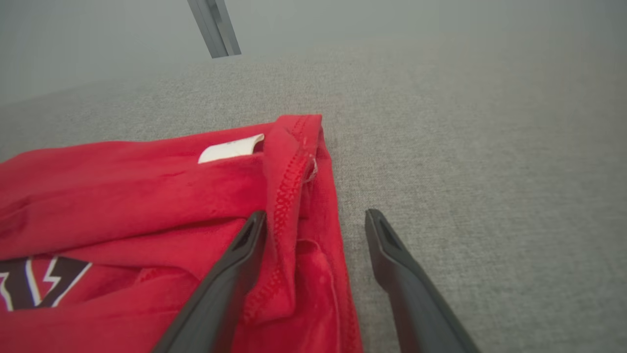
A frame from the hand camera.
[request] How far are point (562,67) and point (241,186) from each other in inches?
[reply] about 10.3 inches
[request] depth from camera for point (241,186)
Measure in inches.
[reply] about 4.2 inches
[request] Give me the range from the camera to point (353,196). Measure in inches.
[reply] about 4.8 inches
